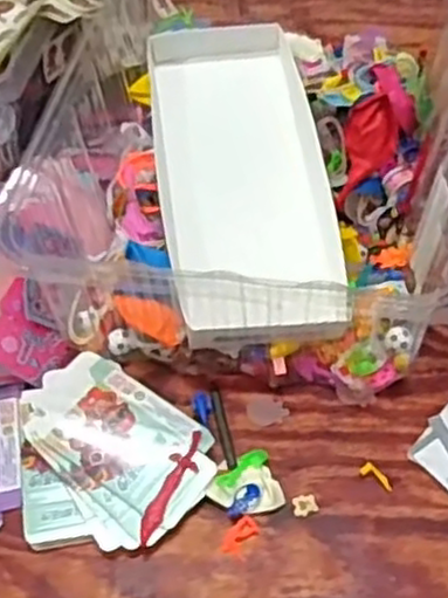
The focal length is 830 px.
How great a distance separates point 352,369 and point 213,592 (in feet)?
0.69

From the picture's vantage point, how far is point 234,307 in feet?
2.06

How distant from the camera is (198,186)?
76.8 cm

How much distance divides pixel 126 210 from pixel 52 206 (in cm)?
6.8

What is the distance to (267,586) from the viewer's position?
57.6 centimetres

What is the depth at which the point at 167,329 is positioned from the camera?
26.38 inches

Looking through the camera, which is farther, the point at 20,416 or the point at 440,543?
the point at 20,416

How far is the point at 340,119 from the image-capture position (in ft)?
2.67

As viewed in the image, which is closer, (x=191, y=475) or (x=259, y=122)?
(x=191, y=475)

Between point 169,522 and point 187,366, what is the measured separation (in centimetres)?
14.5

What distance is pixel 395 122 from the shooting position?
0.78 meters

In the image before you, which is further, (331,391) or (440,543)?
(331,391)

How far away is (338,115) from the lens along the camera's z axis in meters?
0.81

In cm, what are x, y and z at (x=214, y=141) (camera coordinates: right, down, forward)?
(-0.9, -14.9, 79.9)

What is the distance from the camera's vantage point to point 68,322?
702 mm

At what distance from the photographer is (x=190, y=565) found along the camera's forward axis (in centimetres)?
58.7

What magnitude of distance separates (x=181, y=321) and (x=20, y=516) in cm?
19.4

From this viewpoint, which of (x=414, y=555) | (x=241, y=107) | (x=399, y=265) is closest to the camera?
(x=414, y=555)

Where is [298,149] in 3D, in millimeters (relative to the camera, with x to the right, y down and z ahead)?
(70, -139, 787)

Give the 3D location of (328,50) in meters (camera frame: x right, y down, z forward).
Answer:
(0.106, -0.251, 0.861)

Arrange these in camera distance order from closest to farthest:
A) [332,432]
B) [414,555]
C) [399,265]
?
[414,555]
[332,432]
[399,265]

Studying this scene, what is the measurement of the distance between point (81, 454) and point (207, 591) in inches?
5.53

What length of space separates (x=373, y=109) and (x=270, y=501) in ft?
1.25
